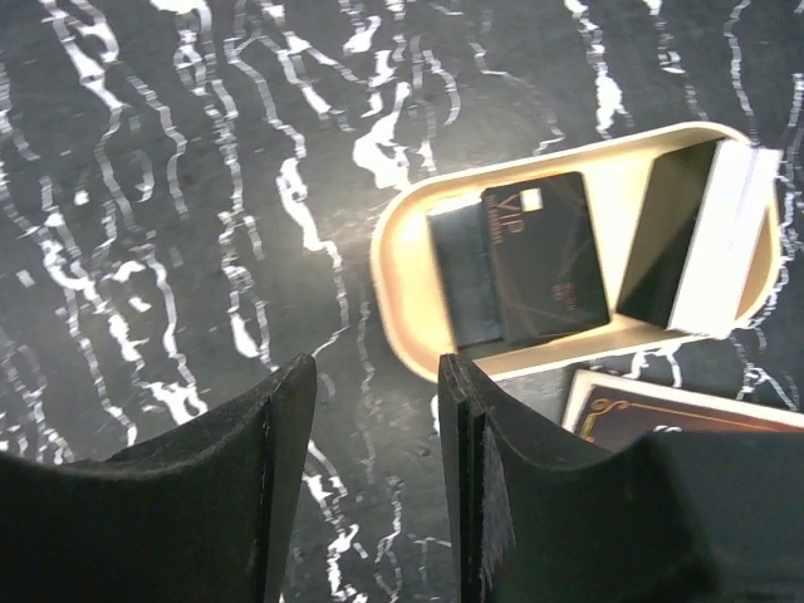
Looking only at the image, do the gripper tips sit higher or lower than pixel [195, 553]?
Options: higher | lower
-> higher
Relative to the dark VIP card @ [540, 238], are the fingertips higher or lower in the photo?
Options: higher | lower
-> lower
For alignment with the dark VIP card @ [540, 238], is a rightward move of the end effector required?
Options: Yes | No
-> Yes
